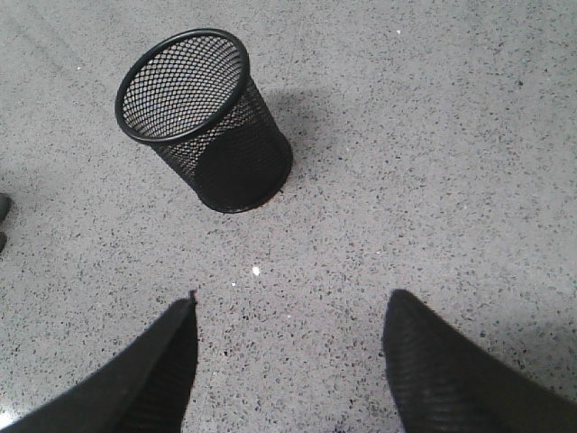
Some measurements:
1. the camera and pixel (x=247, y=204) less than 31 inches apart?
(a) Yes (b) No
a
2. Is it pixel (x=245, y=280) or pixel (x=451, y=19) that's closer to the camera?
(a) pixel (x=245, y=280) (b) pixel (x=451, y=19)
a
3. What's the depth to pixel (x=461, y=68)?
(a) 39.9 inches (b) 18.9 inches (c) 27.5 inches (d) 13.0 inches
d
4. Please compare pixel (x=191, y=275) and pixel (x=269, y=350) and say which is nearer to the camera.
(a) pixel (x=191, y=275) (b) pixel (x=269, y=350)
b
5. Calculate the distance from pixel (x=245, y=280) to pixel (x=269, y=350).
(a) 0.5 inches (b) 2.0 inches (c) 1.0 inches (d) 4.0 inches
b
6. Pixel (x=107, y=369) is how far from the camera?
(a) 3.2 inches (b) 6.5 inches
a
